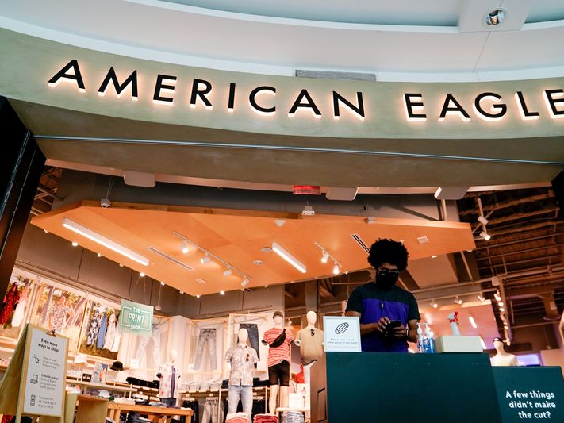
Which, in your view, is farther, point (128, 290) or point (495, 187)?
point (128, 290)

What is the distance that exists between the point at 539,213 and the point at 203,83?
327 inches

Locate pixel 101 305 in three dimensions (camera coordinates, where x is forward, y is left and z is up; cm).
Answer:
(1009, 411, -215)

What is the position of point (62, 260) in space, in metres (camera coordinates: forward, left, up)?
(9.32, 4.63, -1.04)

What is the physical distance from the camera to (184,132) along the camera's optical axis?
3476mm

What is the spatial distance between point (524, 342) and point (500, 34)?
18713 millimetres

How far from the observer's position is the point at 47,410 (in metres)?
3.31

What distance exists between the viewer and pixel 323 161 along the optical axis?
377 cm

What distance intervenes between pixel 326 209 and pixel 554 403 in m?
4.47

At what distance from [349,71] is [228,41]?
3.76ft

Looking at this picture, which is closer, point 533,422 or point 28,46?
point 533,422

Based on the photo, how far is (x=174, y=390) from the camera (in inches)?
297

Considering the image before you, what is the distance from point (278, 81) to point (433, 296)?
30.6 feet

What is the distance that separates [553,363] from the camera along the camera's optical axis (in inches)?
690

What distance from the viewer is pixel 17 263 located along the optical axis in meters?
8.24

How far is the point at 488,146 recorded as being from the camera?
11.8 ft

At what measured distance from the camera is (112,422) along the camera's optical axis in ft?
17.2

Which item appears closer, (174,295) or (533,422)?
(533,422)

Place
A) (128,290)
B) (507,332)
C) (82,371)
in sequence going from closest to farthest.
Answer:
1. (82,371)
2. (128,290)
3. (507,332)

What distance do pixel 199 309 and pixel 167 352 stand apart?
1587 millimetres

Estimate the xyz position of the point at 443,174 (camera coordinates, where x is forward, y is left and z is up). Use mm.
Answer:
(3971, -1461, 337)

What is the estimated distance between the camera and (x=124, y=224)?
23.2 feet

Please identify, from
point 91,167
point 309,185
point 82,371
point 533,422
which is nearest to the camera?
point 533,422
